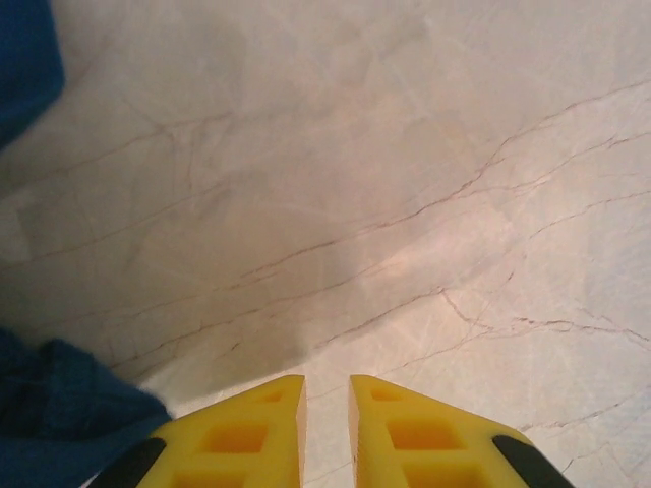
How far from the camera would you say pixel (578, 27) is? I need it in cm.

9.4

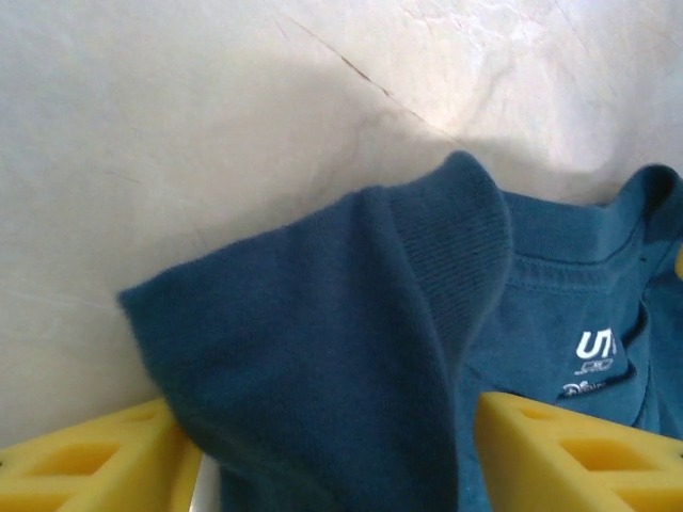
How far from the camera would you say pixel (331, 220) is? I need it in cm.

8.7

